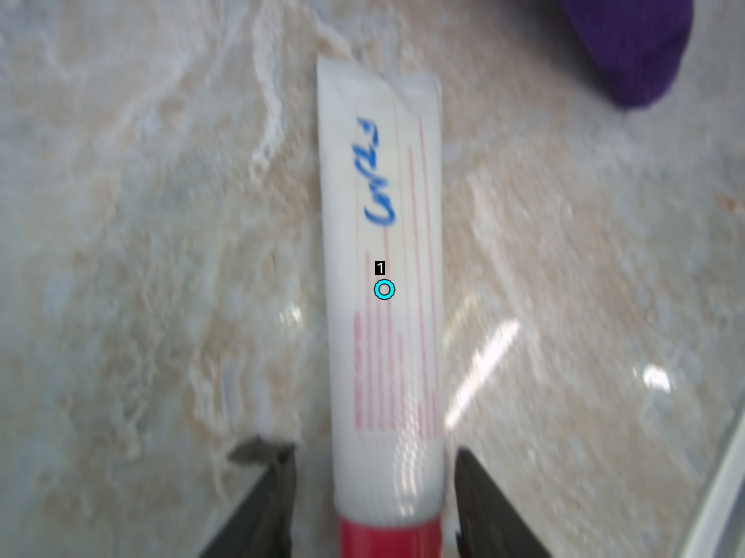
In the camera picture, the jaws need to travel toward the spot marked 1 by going up.
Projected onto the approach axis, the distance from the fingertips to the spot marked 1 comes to 2.3 centimetres.
